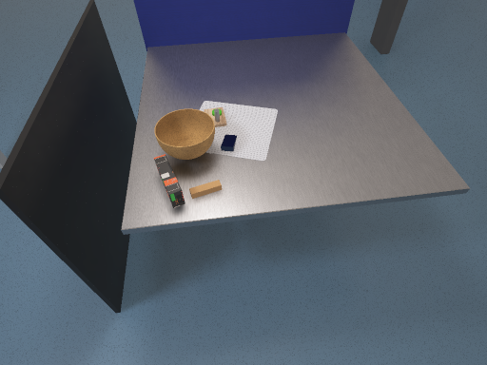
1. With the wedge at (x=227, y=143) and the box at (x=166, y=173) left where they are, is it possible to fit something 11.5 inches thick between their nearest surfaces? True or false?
false
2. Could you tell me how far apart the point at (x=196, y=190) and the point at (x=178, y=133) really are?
roughly 11.1 inches
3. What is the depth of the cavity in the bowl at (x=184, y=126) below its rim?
roughly 4.0 inches
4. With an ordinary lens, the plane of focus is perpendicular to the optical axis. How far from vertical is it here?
roughly 49 deg
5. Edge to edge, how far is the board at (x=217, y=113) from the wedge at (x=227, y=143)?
roughly 2.0 inches
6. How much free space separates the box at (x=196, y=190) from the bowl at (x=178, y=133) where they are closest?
roughly 4.2 inches
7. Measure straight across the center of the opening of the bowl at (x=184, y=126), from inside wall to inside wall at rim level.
roughly 7.7 inches
